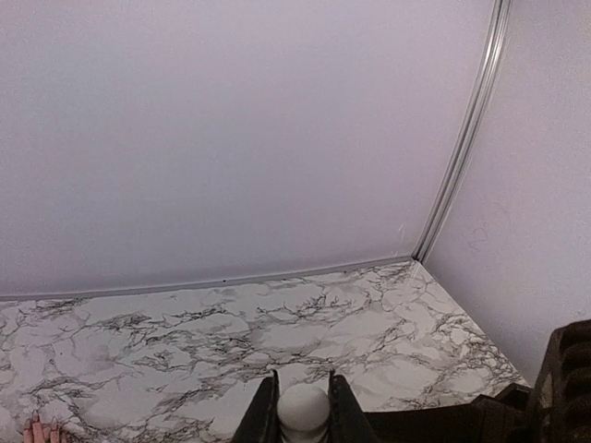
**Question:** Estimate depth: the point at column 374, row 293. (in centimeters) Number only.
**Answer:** 67.1

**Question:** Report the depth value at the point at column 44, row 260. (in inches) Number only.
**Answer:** 18.0

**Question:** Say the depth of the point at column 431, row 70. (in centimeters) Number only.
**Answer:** 55.6

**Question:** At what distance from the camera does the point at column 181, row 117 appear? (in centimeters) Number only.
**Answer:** 44.6

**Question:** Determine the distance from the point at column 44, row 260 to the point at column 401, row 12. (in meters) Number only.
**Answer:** 0.821

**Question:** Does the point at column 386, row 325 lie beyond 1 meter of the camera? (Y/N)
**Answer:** N

